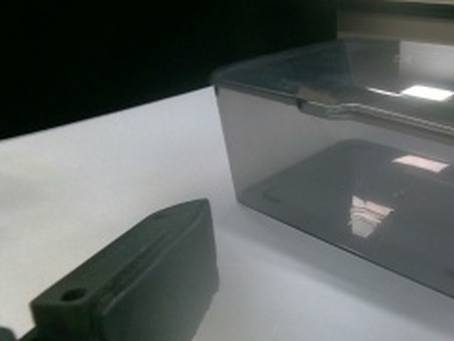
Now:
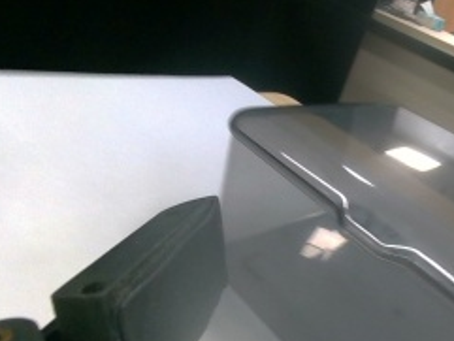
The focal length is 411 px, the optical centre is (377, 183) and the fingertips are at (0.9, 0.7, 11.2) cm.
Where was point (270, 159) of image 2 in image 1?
[244, 88]
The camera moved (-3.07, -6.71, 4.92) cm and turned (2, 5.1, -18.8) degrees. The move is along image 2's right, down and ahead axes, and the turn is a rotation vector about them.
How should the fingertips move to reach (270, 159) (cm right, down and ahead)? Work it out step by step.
In image 1: (244, 88)
Lens distortion: small
Without the rotation = (244, 88) rotated by (-2, -5.1, 18.8) degrees = (241, 56)
Parallax in y = 56 - 159 = -103 px
Pixels from centre = 56 - 183 = -127 px
Depth = (focal length * move down - pixels from centre * move ahead) / parallax = (411 * (-6.71) - (-127) * 4.92) / (-103) = (-2757.81 - (-624.84)) / (-103) = -2132.97 / (-103) = 20.7 cm
Right of the camera = (x - centre x) * depth / focal length = (270 - 377) * 20.7 / 411 = -5.4 cm
Down from the camera = (y - centre y) * depth / focal length = (159 - 183) * 20.7 / 411 = -1.2 cm
From the fingertips = (right, down, depth) - fingertips = (-5.4, -1.2, 20.7) - (0.9, 0.7, 11.2) = (-6.3, -1.9, 9.5) cm
Between the fingers? no
